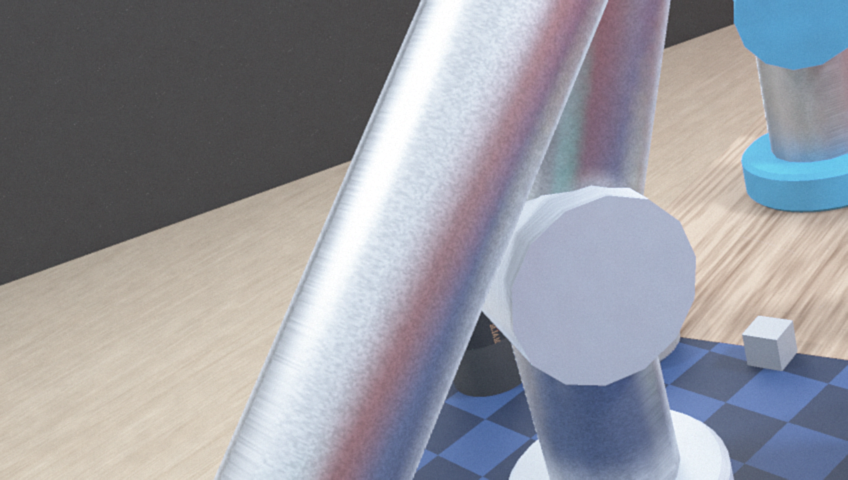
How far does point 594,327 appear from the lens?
50.3 cm

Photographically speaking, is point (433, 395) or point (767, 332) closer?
point (433, 395)

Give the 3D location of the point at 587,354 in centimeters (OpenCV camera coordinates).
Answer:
(7.7, 5.4, 50.6)

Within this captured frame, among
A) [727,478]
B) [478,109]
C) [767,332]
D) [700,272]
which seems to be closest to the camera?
[478,109]

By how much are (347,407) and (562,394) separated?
17.3cm

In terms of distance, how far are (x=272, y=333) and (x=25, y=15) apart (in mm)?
1666

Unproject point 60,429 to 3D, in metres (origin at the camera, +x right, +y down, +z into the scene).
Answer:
(-1.010, 0.527, 2.981)

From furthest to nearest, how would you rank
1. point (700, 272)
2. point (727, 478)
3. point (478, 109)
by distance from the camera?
point (700, 272) → point (727, 478) → point (478, 109)

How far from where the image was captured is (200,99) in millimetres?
4168

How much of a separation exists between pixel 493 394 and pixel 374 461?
0.368 metres

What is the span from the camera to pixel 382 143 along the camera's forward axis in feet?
1.389

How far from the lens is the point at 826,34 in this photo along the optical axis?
0.816 m

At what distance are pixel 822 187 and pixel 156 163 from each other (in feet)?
11.894

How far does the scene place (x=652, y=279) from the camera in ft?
1.654

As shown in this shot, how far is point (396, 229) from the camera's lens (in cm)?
40.8

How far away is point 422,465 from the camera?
712mm

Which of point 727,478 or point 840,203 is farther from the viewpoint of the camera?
point 840,203

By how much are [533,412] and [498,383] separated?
7.58 inches

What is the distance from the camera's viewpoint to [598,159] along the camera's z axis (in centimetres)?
49.4

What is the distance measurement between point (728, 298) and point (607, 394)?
0.292 m

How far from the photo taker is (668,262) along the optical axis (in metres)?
0.504

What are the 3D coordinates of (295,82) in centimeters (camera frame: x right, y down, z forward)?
(-50.8, -62.2, 424.0)
